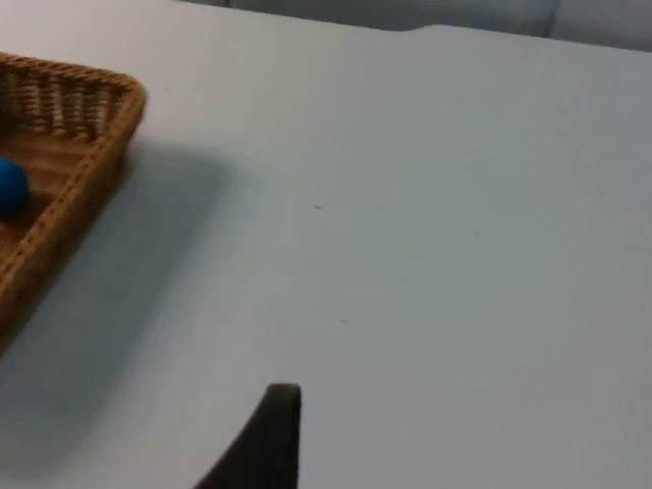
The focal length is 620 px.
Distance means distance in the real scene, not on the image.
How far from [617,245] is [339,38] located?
388 mm

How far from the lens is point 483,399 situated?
0.418m

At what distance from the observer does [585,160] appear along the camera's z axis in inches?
22.74

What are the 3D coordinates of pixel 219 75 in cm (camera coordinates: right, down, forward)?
(-11.2, -19.9, 66.4)

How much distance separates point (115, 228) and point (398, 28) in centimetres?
46.6

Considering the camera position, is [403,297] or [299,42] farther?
[299,42]

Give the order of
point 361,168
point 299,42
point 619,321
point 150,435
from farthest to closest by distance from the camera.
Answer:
point 299,42
point 361,168
point 619,321
point 150,435

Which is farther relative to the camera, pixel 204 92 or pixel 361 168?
pixel 204 92

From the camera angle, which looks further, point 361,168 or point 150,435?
point 361,168

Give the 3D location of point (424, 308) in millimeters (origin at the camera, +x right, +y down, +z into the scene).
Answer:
(75, 35, 467)

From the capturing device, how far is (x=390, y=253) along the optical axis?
19.80 inches

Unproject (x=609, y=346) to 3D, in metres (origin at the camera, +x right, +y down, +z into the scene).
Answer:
(0.202, 0.060, 0.446)

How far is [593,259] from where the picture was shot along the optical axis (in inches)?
19.65

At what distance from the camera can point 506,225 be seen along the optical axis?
1.715 feet

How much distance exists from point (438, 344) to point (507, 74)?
1.183 feet

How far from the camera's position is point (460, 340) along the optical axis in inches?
17.65

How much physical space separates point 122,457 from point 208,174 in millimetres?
266

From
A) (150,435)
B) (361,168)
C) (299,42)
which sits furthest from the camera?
(299,42)

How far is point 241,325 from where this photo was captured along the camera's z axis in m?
0.456

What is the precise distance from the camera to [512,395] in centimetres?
42.0

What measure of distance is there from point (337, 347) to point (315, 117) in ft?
0.889

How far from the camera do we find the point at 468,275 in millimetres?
488

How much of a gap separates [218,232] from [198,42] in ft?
0.984
